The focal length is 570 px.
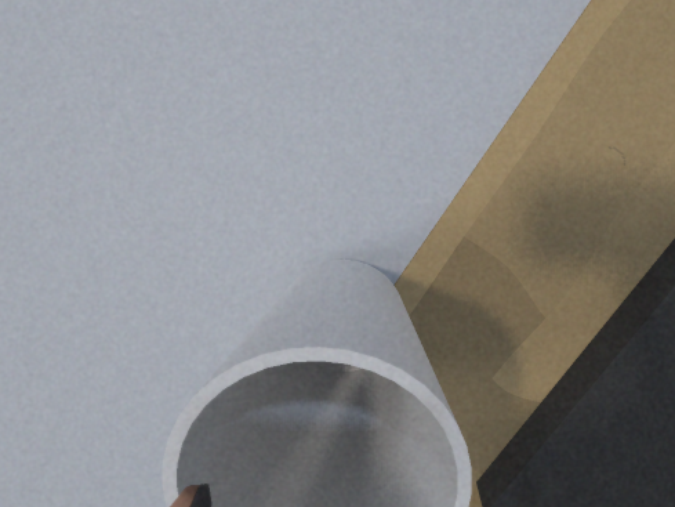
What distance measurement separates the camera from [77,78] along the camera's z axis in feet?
0.652

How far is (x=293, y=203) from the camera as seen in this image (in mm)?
205

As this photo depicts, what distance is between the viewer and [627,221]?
196 mm

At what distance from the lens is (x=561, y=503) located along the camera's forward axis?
20.5 cm

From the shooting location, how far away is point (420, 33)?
0.187 metres

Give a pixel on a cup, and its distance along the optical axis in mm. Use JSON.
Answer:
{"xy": [325, 448], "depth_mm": 175}

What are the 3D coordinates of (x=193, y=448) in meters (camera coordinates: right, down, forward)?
(-0.032, 0.044, 0.130)

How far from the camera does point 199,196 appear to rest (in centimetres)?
20.7

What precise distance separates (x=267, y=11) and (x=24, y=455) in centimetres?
19.6

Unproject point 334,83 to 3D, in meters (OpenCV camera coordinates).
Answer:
(0.000, -0.057, 0.193)

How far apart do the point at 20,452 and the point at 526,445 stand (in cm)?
20.1

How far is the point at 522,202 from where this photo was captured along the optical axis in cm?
19.7

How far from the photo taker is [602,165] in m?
0.191
